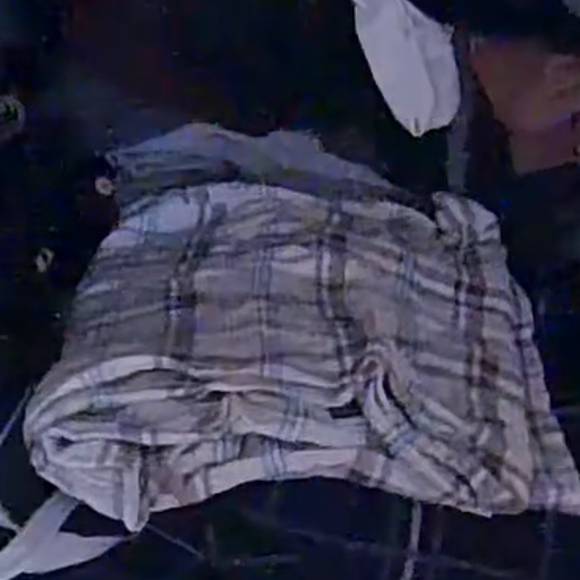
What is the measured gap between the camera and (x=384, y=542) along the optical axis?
0.39 m

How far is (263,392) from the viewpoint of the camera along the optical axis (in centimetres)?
38.9

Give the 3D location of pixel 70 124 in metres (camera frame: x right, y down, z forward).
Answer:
(-0.131, -0.099, 0.546)

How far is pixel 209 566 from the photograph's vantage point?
15.25 inches

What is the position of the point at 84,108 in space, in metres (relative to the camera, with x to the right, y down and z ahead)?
(-0.123, -0.109, 0.548)

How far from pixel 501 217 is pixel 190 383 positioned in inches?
9.13

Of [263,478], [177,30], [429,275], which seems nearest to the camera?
[263,478]

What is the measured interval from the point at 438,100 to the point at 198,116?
147 mm

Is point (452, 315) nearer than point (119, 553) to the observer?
No

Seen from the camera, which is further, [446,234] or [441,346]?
[446,234]

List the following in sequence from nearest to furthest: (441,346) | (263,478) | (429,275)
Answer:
1. (263,478)
2. (441,346)
3. (429,275)

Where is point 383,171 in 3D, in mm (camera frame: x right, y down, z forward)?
(58, -74, 581)

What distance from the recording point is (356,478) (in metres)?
0.39

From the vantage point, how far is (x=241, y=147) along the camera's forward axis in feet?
1.91

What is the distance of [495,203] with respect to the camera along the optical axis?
535 mm

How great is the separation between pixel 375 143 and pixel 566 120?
122mm

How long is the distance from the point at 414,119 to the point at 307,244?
0.10 m

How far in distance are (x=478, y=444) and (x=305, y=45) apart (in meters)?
0.28

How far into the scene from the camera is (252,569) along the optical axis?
38.8 cm

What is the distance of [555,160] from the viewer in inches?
19.94

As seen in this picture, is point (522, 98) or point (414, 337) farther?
point (522, 98)

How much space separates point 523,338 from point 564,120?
0.12 meters

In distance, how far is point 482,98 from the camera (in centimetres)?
53.2
